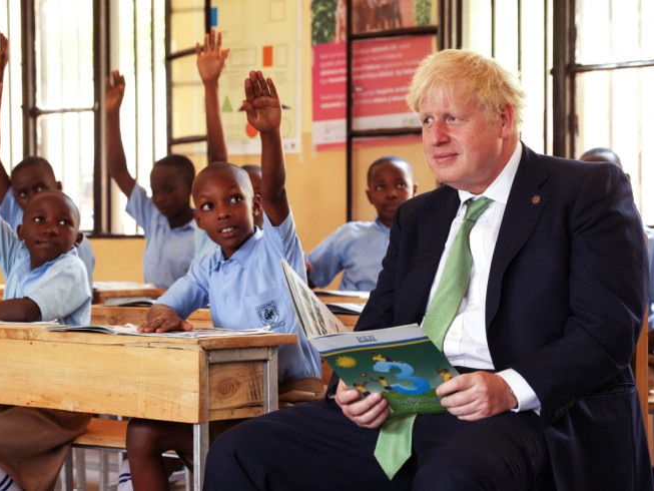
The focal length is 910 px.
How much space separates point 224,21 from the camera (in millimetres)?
6017

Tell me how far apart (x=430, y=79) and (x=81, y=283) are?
1665 mm

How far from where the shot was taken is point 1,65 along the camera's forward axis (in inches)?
161

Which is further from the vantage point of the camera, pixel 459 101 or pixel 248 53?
pixel 248 53

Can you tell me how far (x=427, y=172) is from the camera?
5.24m

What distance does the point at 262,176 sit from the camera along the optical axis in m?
2.90

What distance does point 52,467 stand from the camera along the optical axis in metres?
2.62

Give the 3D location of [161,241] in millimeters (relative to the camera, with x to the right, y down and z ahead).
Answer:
(-873, -19, 4806)

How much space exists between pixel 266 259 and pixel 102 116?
4.38 metres

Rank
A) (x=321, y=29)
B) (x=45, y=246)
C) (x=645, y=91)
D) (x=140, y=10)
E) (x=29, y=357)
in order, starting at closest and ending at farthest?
(x=29, y=357) → (x=45, y=246) → (x=645, y=91) → (x=321, y=29) → (x=140, y=10)

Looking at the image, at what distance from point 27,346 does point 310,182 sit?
131 inches

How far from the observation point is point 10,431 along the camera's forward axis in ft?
8.42

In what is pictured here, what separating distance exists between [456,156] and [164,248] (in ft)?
9.87

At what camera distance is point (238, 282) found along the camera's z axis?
2.78 metres

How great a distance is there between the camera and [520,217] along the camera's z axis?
6.24 feet

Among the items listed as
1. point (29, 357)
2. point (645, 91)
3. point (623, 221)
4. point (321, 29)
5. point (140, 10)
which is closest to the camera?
point (623, 221)

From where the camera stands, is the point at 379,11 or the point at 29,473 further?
the point at 379,11

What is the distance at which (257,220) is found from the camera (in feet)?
12.8

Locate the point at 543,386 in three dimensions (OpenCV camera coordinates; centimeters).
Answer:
(40, 26, 171)

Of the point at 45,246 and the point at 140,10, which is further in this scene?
the point at 140,10

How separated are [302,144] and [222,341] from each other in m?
3.66

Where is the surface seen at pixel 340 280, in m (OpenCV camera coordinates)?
(0.08, 0.21, 5.57)

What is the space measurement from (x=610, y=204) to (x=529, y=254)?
0.62 ft
